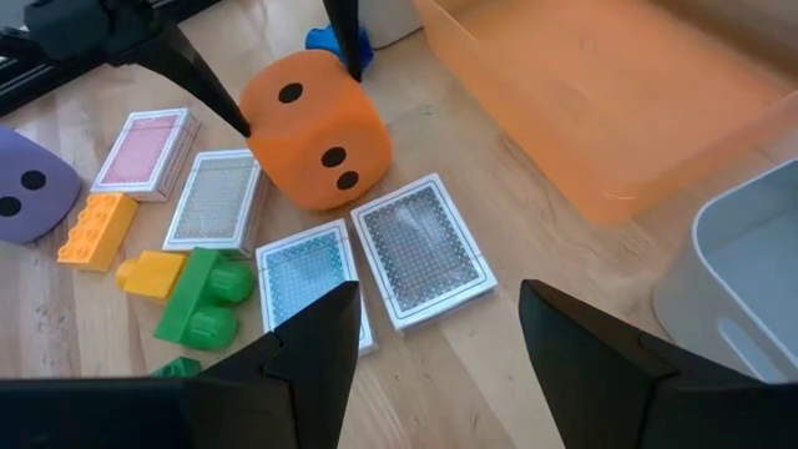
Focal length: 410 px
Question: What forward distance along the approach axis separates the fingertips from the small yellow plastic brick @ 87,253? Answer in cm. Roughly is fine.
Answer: 19 cm

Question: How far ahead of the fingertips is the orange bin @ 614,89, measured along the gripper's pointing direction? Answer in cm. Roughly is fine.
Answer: 23 cm

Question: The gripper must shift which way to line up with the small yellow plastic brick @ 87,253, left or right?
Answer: left

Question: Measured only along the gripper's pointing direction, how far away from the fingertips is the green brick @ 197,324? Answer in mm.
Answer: 120 mm

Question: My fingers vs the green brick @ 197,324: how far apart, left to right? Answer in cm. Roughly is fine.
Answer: left: 14 cm

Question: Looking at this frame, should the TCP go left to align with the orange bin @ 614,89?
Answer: no

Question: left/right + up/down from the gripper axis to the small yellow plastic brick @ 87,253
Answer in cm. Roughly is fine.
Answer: left: 25 cm; down: 7 cm

